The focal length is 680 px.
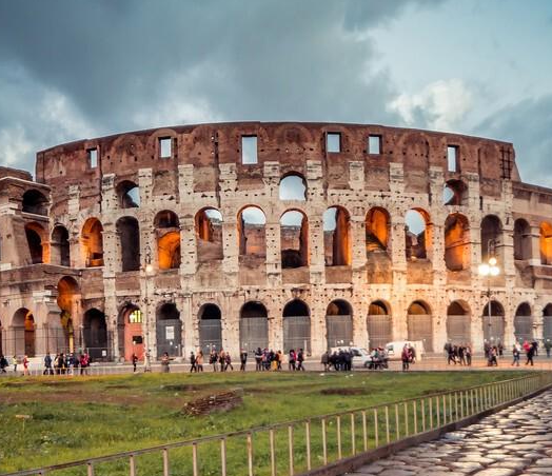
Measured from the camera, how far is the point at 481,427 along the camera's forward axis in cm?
885

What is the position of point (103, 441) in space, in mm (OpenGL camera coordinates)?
(-2167, -2565, -8550)

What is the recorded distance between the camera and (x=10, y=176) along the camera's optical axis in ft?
116

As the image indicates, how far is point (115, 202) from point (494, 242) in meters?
20.6

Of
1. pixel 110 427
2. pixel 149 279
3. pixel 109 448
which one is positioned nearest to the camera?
pixel 109 448

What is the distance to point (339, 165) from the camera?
34318 mm

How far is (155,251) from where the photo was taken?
111 feet

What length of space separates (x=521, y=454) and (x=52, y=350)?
28.6m

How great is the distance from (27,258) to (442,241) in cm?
2128

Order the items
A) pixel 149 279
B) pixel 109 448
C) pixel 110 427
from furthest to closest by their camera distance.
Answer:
1. pixel 149 279
2. pixel 110 427
3. pixel 109 448

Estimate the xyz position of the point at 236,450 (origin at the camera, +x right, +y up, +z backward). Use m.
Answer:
(-0.46, -2.49, -7.98)

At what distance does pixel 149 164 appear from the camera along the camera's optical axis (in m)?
34.4

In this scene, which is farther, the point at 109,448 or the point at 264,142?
the point at 264,142

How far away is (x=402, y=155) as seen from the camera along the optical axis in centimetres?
3535

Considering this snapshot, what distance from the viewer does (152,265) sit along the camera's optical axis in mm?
33346

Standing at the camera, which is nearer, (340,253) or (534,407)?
(534,407)

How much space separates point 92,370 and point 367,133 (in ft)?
58.5

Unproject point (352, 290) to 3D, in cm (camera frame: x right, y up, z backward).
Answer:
(374, -255, -3327)

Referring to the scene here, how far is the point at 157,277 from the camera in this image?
33.5 metres

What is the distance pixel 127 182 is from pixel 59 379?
1395 cm

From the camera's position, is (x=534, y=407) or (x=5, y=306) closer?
(x=534, y=407)

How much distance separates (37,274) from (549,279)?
90.1 ft

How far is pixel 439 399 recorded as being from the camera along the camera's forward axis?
27.7 feet
